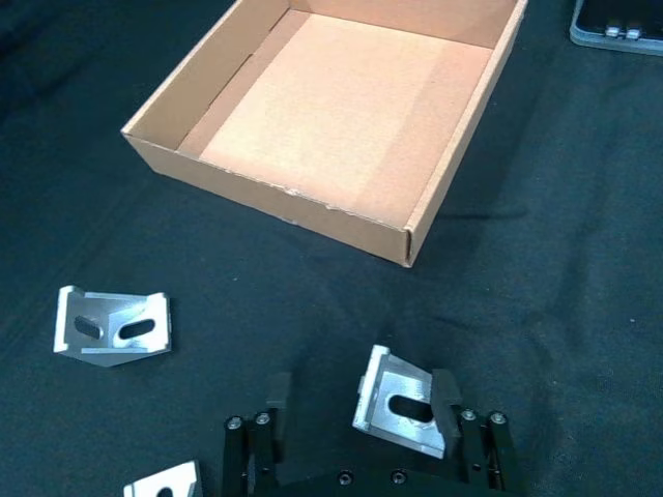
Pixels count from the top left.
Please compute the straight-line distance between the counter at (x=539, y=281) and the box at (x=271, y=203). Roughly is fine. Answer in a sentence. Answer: Going straight from the counter at (x=539, y=281) to the box at (x=271, y=203) covers 158mm.
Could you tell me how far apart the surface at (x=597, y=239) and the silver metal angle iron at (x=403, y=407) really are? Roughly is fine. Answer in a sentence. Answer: The distance separating the surface at (x=597, y=239) and the silver metal angle iron at (x=403, y=407) is roughly 145mm.
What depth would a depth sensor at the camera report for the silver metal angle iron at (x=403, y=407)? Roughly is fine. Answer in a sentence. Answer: The depth of the silver metal angle iron at (x=403, y=407) is 198mm.
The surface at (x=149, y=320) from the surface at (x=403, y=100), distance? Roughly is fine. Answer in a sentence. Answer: The distance separating the surface at (x=149, y=320) and the surface at (x=403, y=100) is roughly 224mm.
